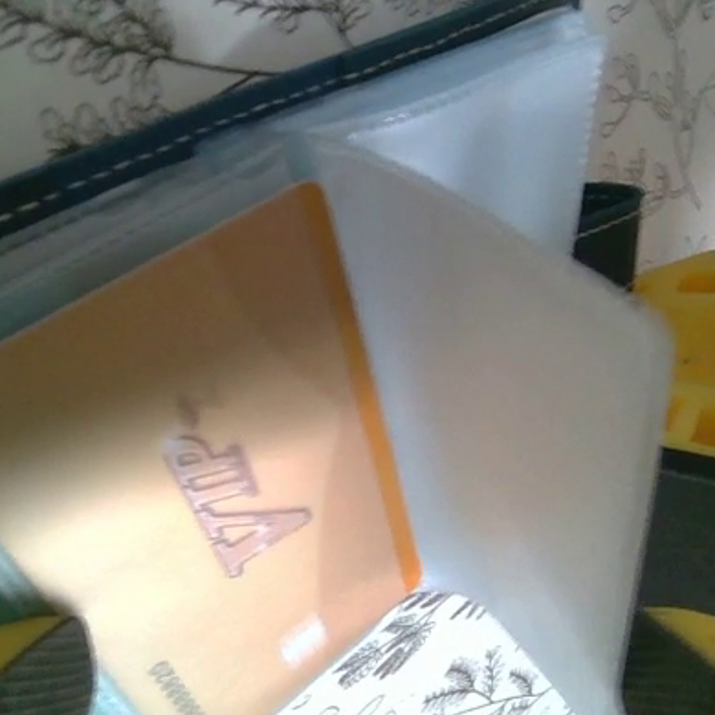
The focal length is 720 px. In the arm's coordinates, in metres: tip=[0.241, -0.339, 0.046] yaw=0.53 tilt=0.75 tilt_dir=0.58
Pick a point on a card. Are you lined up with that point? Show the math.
Card: pixel (171, 446)
Spot straight below the gripper: (262, 575)
Offset right in the picture ≈ -0.012 m
Offset up in the picture ≈ 0.027 m
Picture right, in the arm's axes = (cos(yaw), sin(yaw)) = (cos(0.53), sin(0.53)) = (0.863, 0.506)
Picture up, in the arm's axes = (-sin(yaw), cos(yaw)) = (-0.506, 0.863)
Move = offset right × picture right + offset up × picture up = -0.012 × (0.863, 0.506) + 0.027 × (-0.506, 0.863) = (-0.024, 0.017) m
New position = tip + move = (0.241, -0.339) + (-0.024, 0.017) = (0.217, -0.322) m
Distance to move = √((-0.024)² + 0.017²) = 0.029 m
Lined up (within 0.02 m)? 0.029 ≥ 0.02, so no
